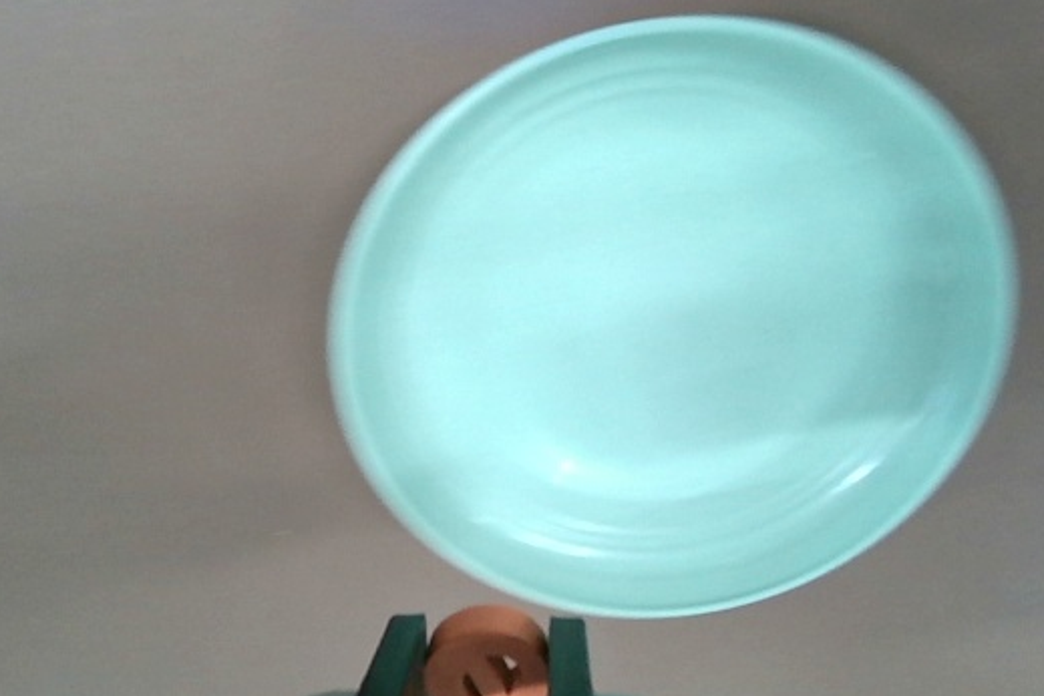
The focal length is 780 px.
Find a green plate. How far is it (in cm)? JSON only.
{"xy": [672, 302], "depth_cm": 24.6}
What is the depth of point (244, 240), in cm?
24.2
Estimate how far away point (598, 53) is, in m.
0.194
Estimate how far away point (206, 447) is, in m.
0.281
